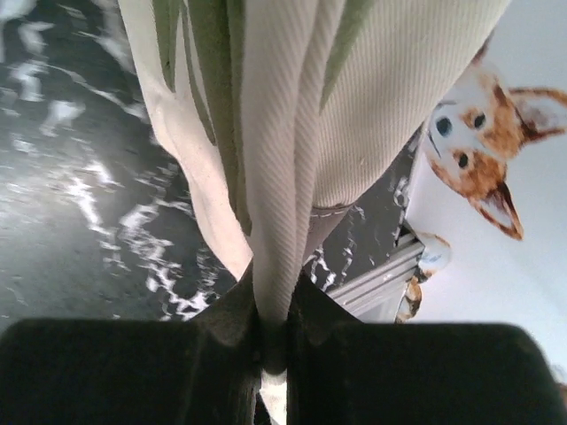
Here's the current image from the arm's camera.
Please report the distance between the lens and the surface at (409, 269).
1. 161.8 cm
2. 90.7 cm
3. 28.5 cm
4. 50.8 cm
4.
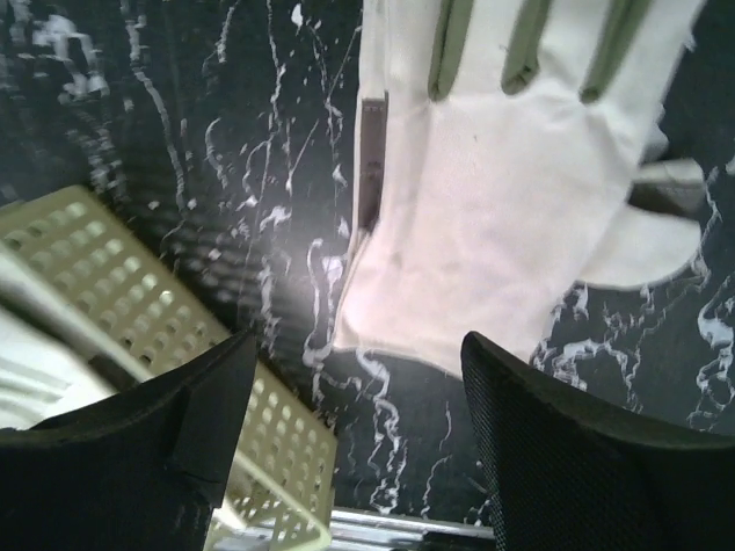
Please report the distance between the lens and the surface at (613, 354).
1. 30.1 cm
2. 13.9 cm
1.
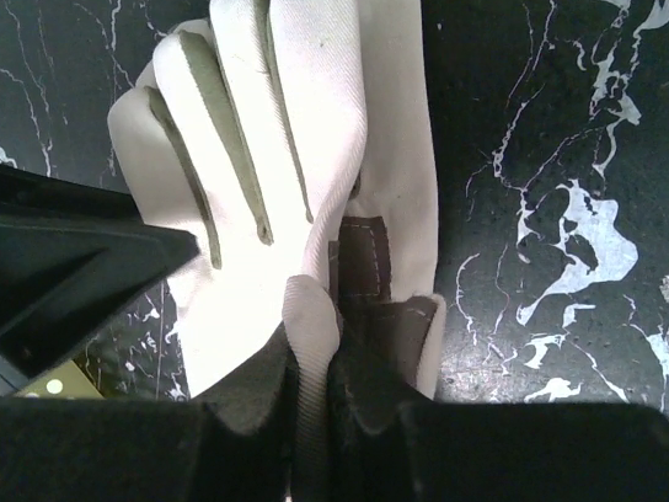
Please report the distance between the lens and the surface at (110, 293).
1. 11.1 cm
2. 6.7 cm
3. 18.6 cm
3.
